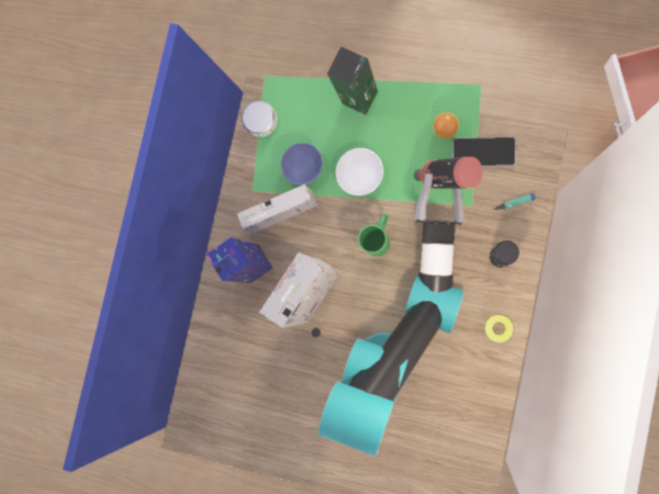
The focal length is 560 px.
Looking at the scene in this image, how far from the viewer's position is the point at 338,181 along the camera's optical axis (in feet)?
4.487

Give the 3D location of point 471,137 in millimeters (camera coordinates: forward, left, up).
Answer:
(1328, -344, 265)

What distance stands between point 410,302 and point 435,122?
43.3 centimetres

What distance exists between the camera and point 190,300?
1599mm

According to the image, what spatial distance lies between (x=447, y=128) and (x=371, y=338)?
0.525 metres

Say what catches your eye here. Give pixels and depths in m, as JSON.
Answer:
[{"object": "box", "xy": [353, 80], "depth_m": 1.203}, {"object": "phone", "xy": [487, 150], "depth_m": 1.317}]

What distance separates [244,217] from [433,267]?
0.460 meters

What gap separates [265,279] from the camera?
1.407 m

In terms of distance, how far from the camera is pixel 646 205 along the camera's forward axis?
39.52 inches

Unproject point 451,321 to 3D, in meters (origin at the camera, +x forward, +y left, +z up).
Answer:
(1.217, -0.271, -0.164)

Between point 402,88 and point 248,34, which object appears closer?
point 402,88

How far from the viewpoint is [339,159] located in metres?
1.372

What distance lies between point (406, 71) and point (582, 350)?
1.323m

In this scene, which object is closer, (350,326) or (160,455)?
(350,326)

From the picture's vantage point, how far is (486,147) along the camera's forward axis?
1.319 meters

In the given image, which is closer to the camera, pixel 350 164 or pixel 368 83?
pixel 368 83

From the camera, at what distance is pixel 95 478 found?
225.0cm

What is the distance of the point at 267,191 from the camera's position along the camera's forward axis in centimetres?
142.6
